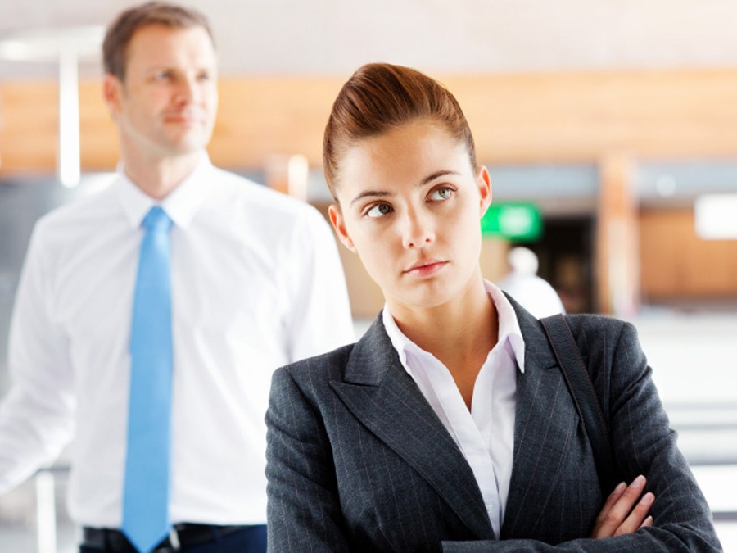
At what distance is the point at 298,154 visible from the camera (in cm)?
927

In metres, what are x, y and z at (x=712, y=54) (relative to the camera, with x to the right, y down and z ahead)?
(3.26, -2.11, 9.47)

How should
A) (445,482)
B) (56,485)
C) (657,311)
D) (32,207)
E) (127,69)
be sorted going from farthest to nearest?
1. (657,311)
2. (32,207)
3. (56,485)
4. (127,69)
5. (445,482)

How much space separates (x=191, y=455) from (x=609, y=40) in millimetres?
8430

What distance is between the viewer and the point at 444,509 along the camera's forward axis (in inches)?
50.5

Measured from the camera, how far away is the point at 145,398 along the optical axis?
1940mm

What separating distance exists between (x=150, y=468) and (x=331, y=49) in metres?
8.20

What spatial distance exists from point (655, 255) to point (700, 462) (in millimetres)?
9376

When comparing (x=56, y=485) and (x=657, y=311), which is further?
(x=657, y=311)

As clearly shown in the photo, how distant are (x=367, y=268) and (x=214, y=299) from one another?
0.73 m

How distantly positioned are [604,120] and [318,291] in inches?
297

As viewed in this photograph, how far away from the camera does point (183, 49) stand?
2025 millimetres

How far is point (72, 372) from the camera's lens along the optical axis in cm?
219

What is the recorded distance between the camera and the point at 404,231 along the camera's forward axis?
1.26m

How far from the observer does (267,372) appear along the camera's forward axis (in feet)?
6.59

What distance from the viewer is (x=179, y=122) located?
199 cm

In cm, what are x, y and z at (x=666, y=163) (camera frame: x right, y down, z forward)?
(271, -103, 907)

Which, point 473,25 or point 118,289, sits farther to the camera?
point 473,25

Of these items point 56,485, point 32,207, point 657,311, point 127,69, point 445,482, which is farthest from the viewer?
point 657,311

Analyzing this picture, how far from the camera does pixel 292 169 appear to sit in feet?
30.1

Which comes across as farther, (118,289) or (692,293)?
(692,293)

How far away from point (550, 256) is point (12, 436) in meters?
7.92

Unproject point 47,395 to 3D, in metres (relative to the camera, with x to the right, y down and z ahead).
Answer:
(-0.69, 0.26, 2.17)
